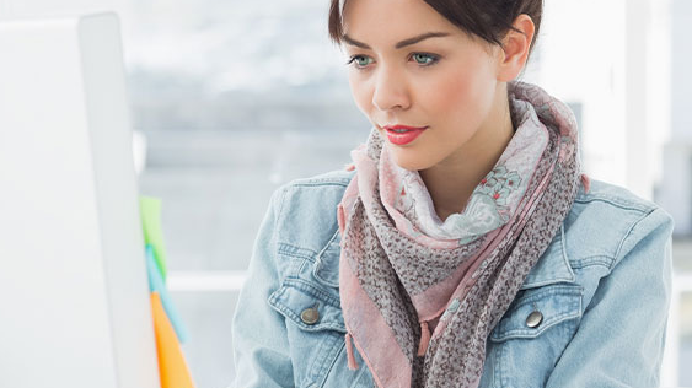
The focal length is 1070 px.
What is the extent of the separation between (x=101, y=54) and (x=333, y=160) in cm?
309

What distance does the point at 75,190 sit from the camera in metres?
0.66

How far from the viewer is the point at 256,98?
3884 mm

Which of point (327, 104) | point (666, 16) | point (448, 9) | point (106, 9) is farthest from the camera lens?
point (666, 16)

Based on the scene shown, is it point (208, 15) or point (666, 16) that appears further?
point (666, 16)

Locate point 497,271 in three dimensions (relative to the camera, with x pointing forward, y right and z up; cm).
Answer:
(123, 17, -9)

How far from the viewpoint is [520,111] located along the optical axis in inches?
52.2

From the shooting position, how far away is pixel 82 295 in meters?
0.68

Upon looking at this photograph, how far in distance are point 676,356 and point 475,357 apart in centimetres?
219

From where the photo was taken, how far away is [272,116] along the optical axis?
153 inches

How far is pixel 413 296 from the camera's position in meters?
1.25

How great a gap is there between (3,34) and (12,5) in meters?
2.28

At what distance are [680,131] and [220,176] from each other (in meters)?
2.53

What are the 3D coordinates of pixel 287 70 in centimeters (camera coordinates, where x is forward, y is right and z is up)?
(377, -21, 44)

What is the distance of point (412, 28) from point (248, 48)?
2.79m

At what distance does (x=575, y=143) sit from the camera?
129cm

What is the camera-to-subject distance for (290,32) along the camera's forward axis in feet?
12.5

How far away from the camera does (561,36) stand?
3.12m

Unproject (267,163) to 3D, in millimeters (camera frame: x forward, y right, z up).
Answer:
(4288, -315, 121)

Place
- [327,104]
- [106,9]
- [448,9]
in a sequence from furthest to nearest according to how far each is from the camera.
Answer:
[327,104] > [448,9] > [106,9]

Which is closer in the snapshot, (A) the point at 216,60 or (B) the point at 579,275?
(B) the point at 579,275

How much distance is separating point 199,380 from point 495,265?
273 centimetres

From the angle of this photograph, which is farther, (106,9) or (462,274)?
(462,274)
